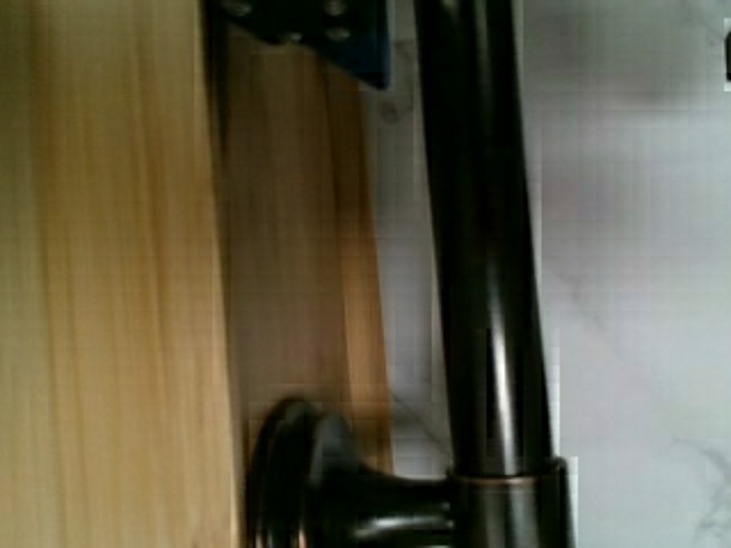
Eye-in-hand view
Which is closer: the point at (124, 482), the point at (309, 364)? point at (124, 482)
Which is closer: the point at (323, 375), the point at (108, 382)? point at (108, 382)
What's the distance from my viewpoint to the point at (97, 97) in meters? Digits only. 0.119
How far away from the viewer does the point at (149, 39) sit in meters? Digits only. 0.118
